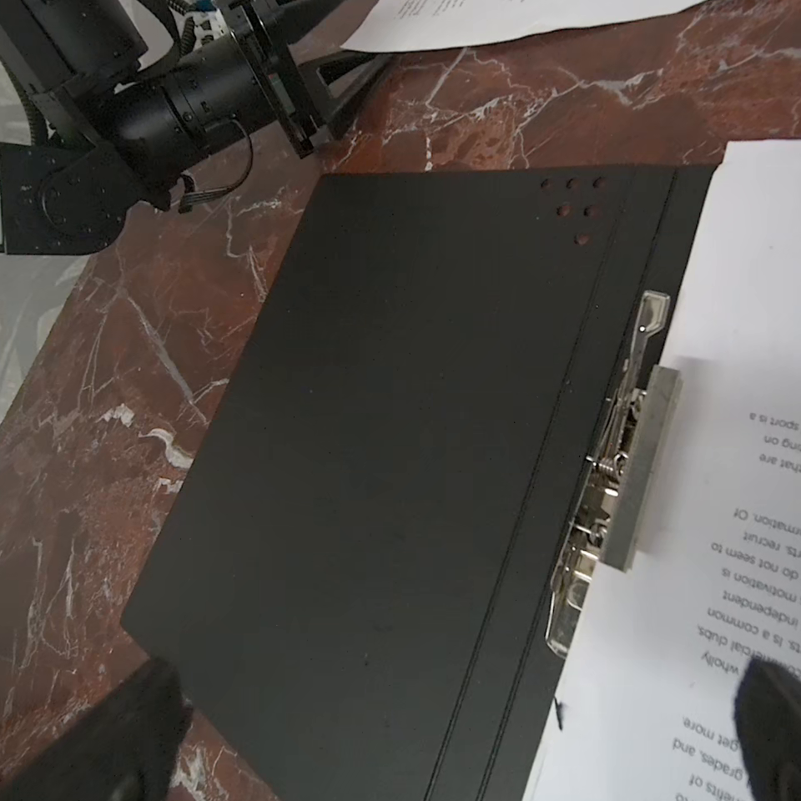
For the gripper to line itself up with the metal clip, does it need to move left or right?
Answer: right
Moving the metal clip toward the black folder: is that a move to the left or to the right in this view?
Answer: left
To get the black folder to the metal clip, which way does it have to go in the frame: down or up?
Answer: up
